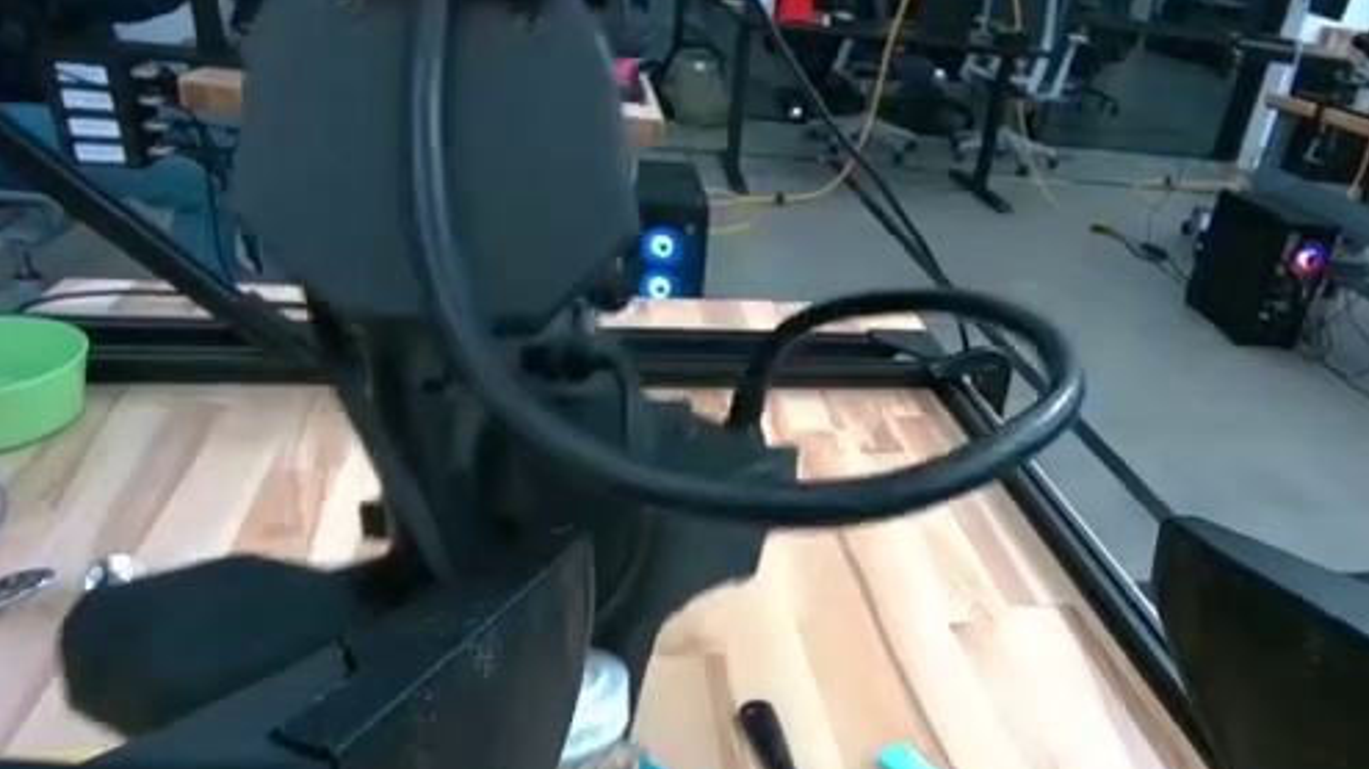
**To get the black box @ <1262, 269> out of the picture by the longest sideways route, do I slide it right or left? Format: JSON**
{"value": "left"}

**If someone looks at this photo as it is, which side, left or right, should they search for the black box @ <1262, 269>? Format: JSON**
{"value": "right"}

